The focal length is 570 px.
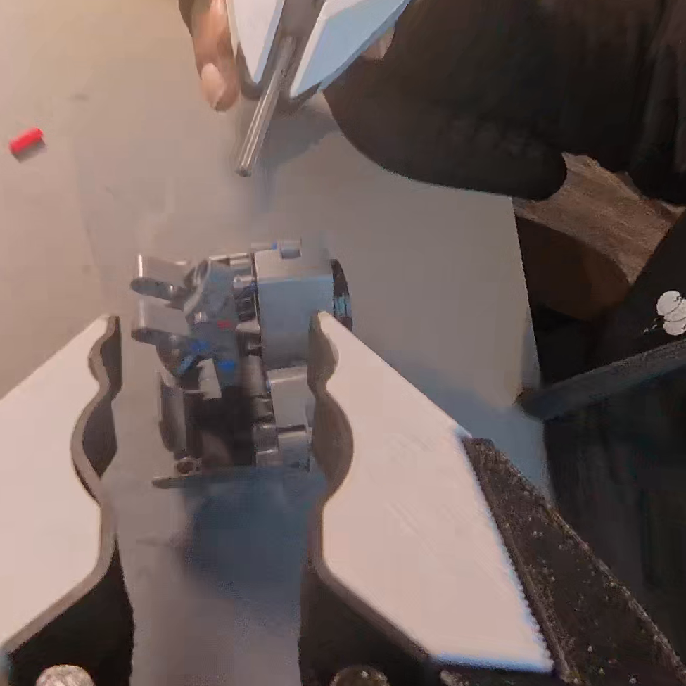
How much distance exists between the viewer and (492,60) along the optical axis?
35.5 cm

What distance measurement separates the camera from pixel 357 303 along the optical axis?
26.9 cm

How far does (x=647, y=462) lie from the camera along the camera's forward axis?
0.837ft

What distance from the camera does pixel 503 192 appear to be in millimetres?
388

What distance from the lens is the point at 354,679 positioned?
2.34 inches

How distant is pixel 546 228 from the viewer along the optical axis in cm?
53.0

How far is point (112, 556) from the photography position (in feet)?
0.224

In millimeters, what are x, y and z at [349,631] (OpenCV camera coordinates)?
(0, 36, 70)

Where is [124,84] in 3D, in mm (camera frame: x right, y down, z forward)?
(-108, -123, 264)

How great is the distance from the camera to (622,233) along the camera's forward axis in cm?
216.5

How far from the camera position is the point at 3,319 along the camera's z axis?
0.561ft
